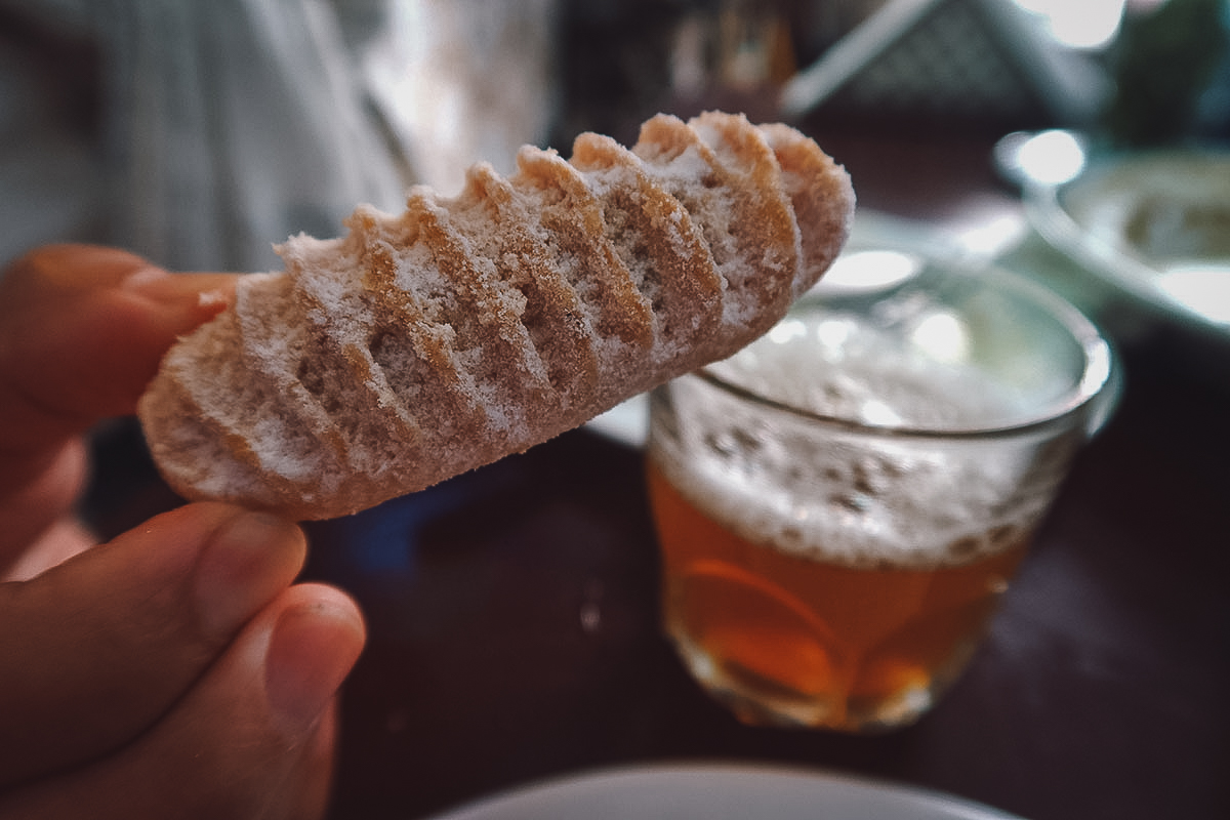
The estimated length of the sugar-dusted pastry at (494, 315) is 0.08 metres.
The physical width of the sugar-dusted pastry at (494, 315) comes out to 0.03 metres.
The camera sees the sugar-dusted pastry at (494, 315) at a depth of 0.09 metres.
